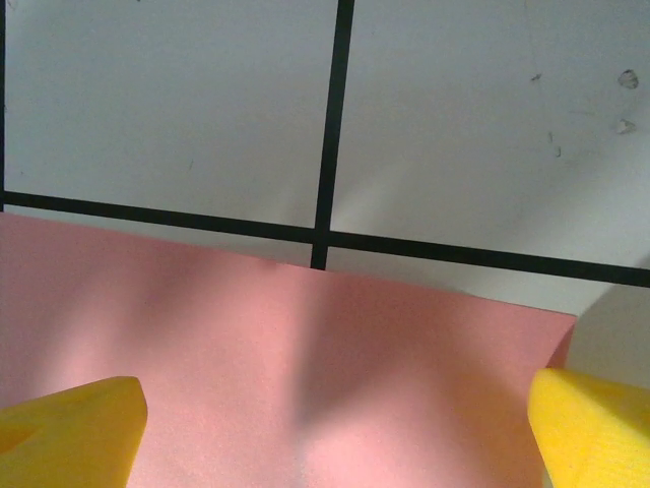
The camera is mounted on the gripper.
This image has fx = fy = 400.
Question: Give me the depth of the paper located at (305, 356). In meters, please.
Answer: 0.104

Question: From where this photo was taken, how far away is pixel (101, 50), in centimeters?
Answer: 10.8

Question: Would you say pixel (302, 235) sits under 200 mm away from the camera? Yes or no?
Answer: Yes.

